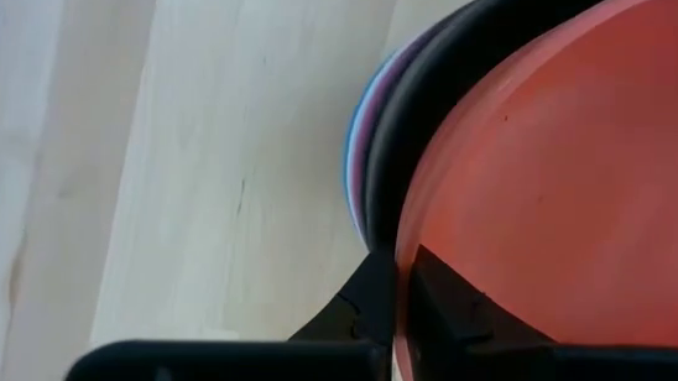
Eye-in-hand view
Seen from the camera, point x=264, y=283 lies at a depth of 0.282m.
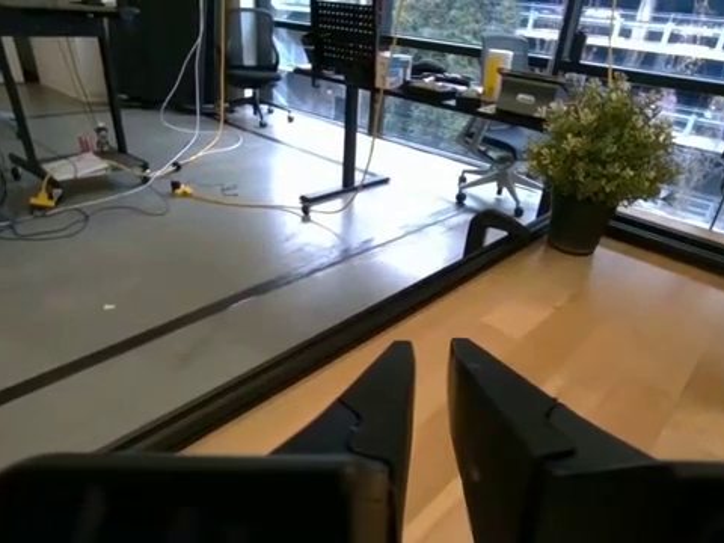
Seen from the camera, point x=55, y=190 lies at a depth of 2.818m.
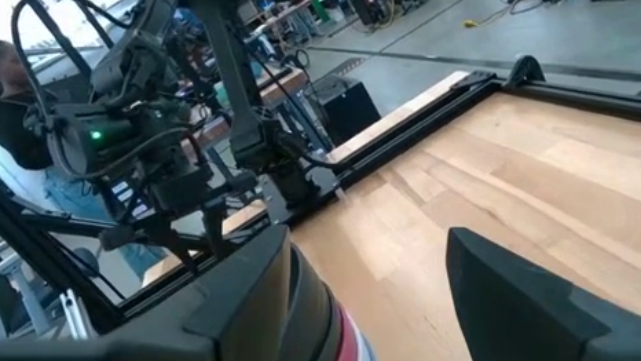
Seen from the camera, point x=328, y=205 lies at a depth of 0.712m.
